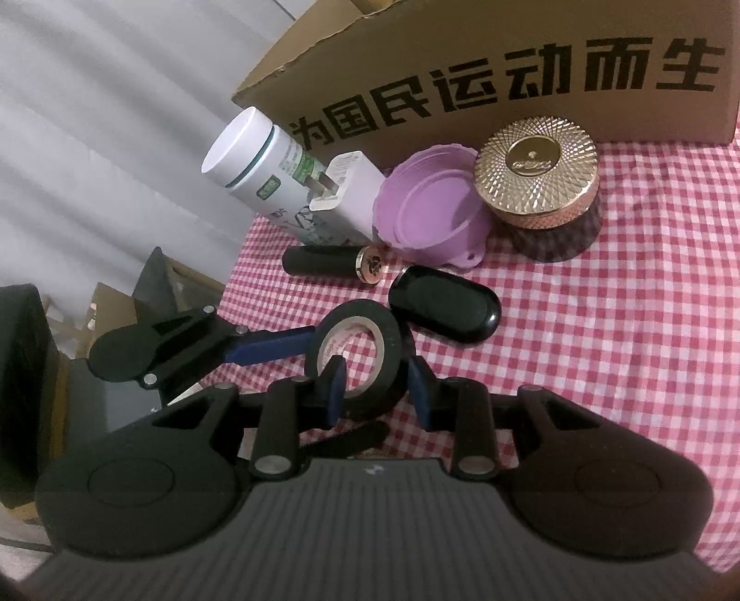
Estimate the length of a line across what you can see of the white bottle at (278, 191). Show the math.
Actual size ~ 4.9 cm
Endpoints: (262, 215), (308, 152)
Size in pixels = sqrt((308 - 262)**2 + (215 - 152)**2) = 78 px
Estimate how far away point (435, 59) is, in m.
0.144
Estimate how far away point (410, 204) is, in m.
0.213
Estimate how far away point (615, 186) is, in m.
0.142
